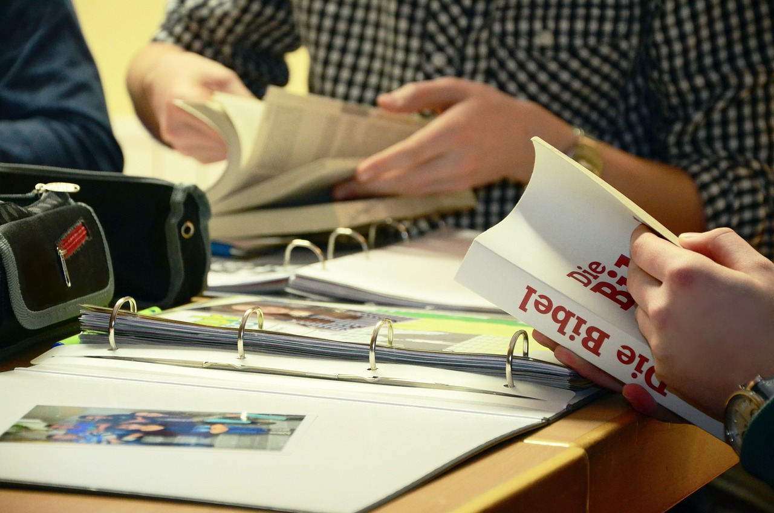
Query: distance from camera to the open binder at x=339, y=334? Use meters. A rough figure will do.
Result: 0.64 meters.
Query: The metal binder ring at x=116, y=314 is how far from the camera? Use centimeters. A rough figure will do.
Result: 63 centimeters.
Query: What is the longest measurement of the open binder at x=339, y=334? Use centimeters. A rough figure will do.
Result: 30 centimeters.
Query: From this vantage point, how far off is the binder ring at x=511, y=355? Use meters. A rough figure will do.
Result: 0.58 meters.
